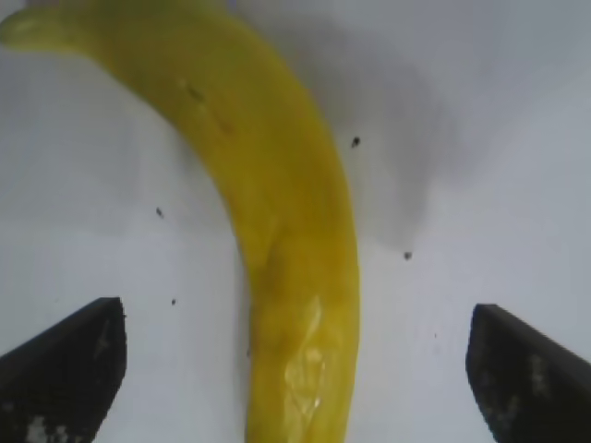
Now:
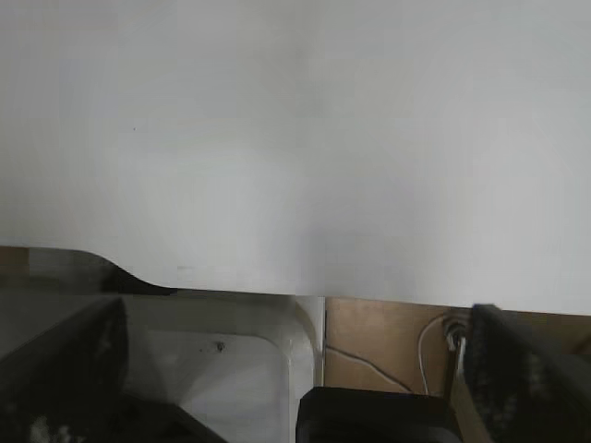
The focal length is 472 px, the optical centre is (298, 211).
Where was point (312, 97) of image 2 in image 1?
out of view
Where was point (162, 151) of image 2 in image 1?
out of view
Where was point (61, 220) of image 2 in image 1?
out of view
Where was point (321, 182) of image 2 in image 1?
out of view
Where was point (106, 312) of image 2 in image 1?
on the gripper
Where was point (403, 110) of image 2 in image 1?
out of view
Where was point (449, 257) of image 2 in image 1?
out of view
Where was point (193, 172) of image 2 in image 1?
out of view
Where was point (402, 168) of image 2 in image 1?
out of view
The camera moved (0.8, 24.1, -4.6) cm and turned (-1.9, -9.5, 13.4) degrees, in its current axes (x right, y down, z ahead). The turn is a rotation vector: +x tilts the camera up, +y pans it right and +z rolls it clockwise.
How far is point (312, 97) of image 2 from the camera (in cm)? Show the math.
Same point in image 1: out of view, so can't triangulate
Estimated depth ≈ 26.3 cm
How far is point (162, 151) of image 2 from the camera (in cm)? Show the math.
Same point in image 1: out of view, so can't triangulate
Estimated depth ≈ 28.3 cm
